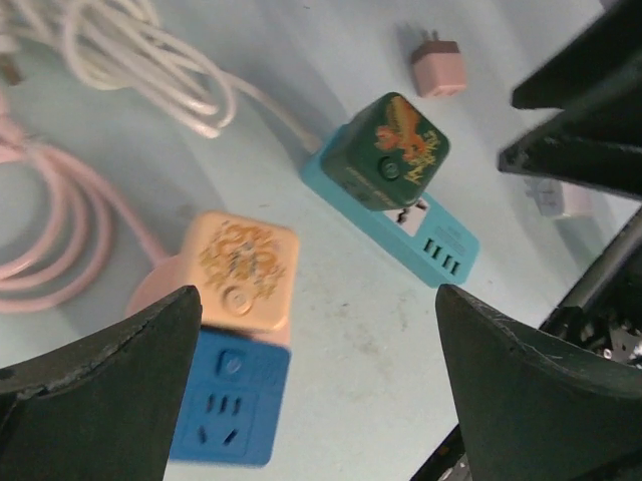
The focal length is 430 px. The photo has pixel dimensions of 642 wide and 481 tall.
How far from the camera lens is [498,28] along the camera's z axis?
18.20 inches

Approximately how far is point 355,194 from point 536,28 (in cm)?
36.4

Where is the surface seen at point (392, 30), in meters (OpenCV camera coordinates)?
(0.067, -0.195, 0.399)

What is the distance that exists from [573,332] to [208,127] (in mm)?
396

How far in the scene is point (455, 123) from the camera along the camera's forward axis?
1.362ft

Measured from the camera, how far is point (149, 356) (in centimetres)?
10.6

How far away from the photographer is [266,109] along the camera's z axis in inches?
13.10

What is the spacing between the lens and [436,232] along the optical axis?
0.346 metres

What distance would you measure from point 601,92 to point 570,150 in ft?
0.101

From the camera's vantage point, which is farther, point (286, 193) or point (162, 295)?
point (286, 193)

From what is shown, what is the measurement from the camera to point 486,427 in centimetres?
10.3

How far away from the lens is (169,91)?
0.264m

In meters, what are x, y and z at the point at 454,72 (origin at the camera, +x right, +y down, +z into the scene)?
(0.121, -0.152, 0.387)

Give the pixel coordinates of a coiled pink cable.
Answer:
[7, 235]

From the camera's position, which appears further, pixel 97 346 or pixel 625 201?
pixel 625 201

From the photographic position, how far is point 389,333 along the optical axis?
0.350m

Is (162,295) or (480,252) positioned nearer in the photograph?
(162,295)

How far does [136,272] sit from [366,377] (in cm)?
18.6

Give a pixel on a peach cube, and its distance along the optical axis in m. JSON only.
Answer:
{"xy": [242, 269], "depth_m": 0.218}
